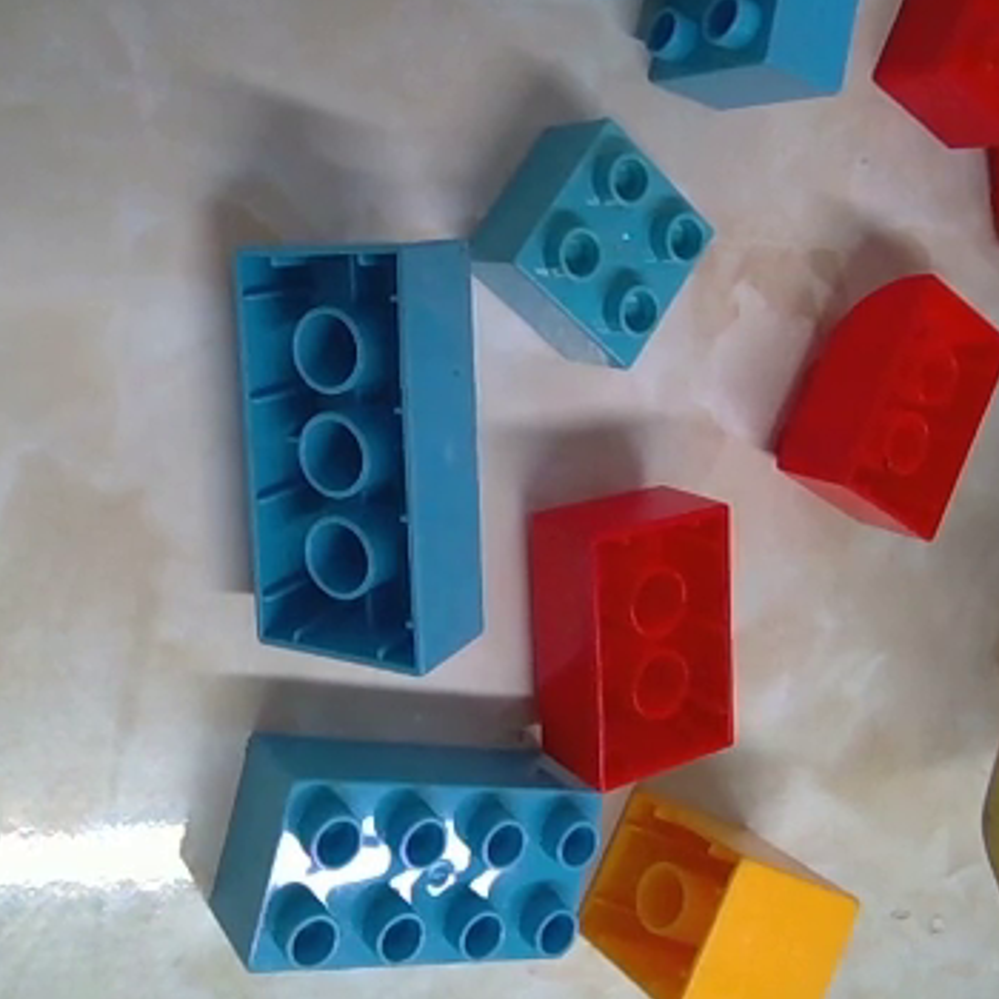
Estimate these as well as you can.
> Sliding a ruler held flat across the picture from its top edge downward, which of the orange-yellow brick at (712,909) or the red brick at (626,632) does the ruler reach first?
The red brick
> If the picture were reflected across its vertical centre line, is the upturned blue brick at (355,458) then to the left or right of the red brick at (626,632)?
Right
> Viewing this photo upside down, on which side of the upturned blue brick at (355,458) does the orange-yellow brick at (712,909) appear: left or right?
Left
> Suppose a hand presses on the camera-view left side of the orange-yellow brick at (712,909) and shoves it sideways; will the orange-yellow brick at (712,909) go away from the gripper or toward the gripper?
Away from the gripper
